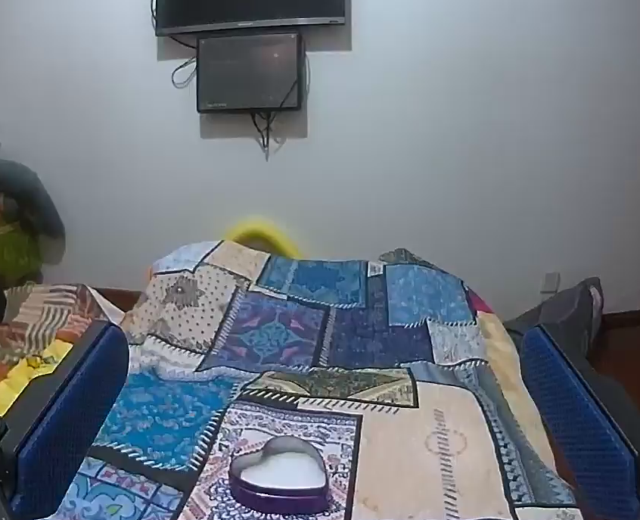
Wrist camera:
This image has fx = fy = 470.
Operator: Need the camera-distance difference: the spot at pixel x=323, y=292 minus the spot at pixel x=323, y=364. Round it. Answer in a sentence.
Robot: The front-to-back separation from the spot at pixel x=323, y=364 back to the spot at pixel x=323, y=292 is 0.3 m.
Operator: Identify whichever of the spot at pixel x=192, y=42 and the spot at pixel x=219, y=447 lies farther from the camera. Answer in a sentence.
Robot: Comparing how far the spot at pixel x=192, y=42 and the spot at pixel x=219, y=447 are from the camera, the farther is the spot at pixel x=192, y=42.
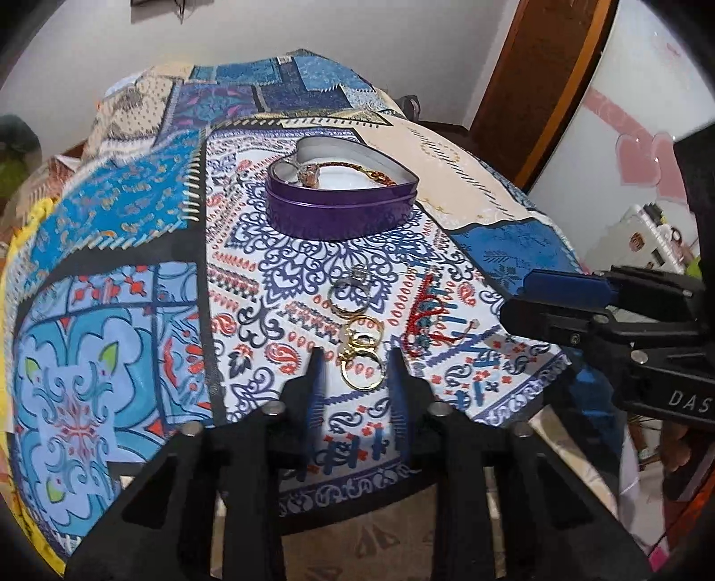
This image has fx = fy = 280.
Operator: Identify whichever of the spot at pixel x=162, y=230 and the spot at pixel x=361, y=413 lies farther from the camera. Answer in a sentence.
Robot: Comparing how far the spot at pixel x=162, y=230 and the spot at pixel x=361, y=413 are from the camera, the farther is the spot at pixel x=162, y=230.
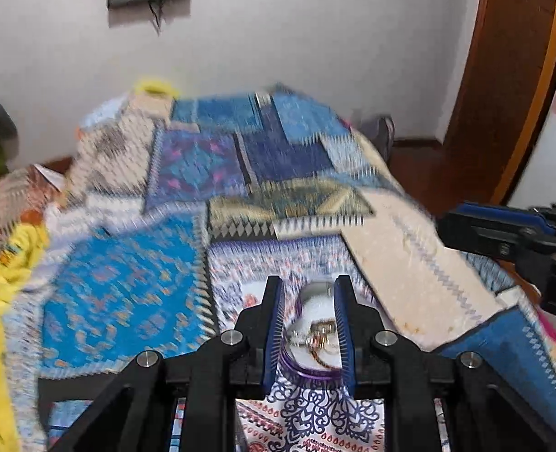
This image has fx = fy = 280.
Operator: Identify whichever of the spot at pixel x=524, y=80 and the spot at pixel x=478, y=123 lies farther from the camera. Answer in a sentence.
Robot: Comparing how far the spot at pixel x=524, y=80 and the spot at pixel x=478, y=123 are from the camera, the farther is the spot at pixel x=478, y=123.
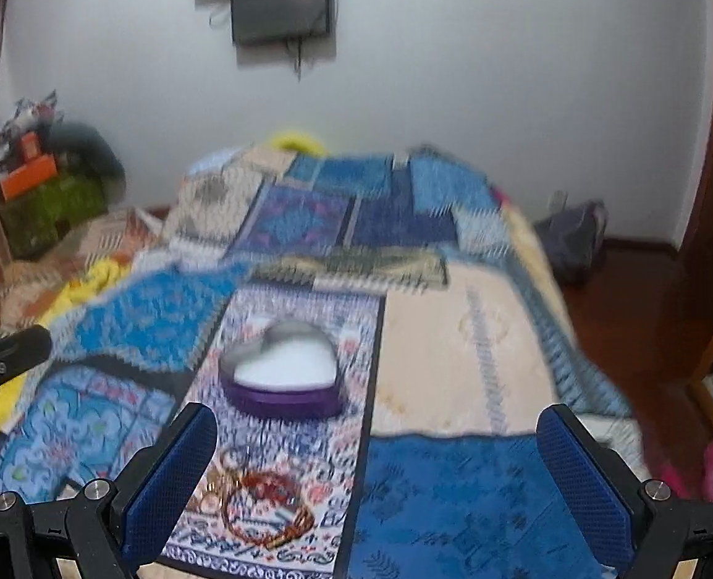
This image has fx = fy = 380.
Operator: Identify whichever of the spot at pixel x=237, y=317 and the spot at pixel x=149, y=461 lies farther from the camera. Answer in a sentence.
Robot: Comparing how far the spot at pixel x=237, y=317 and the spot at pixel x=149, y=461 are from the camera, the farther is the spot at pixel x=237, y=317.
